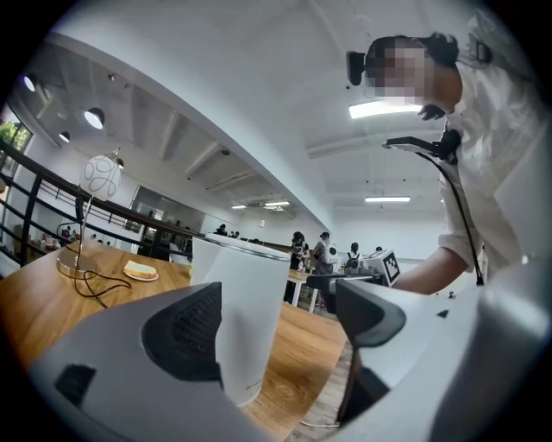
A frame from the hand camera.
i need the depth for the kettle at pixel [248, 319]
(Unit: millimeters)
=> Depth: 128 mm.
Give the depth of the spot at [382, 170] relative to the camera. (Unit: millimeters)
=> 2749 mm or so.
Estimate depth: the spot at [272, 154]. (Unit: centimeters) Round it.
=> 205 cm.
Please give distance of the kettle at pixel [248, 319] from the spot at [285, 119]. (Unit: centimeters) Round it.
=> They're about 305 cm apart.
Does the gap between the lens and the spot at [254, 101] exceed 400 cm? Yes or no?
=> no
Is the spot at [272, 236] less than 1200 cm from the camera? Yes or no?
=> yes
